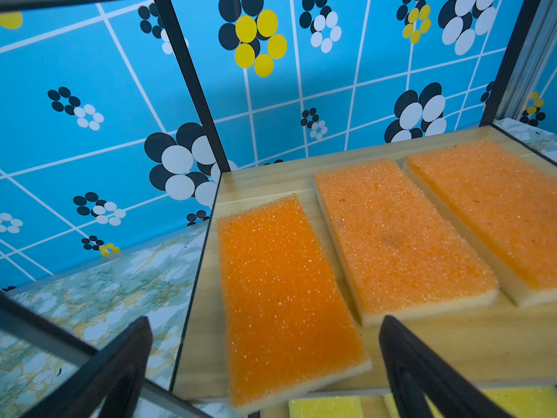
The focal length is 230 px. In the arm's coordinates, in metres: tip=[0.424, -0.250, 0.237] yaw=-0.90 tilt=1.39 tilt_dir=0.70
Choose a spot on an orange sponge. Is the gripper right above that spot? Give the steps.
Orange sponge: at (294, 345)
Spot straight below the gripper: (275, 361)
Offset right in the image ≈ 0.010 m
Offset up in the image ≈ 0.006 m
Image right, in the arm's axes = (cos(yaw), sin(yaw)) = (cos(-0.90), sin(-0.90)) = (0.622, -0.783)
Image up, in the arm's axes = (-sin(yaw), cos(yaw)) = (0.783, 0.622)
Move = offset right × image right + offset up × image up = 0.010 × (0.622, -0.783) + 0.006 × (0.783, 0.622) = (0.011, -0.004) m
New position = tip + move = (0.424, -0.250) + (0.011, -0.004) = (0.435, -0.254) m
Length of the move = √(0.011² + (-0.004)²) = 0.012 m
Lined up (within 0.02 m)? 0.012 < 0.02, so yes
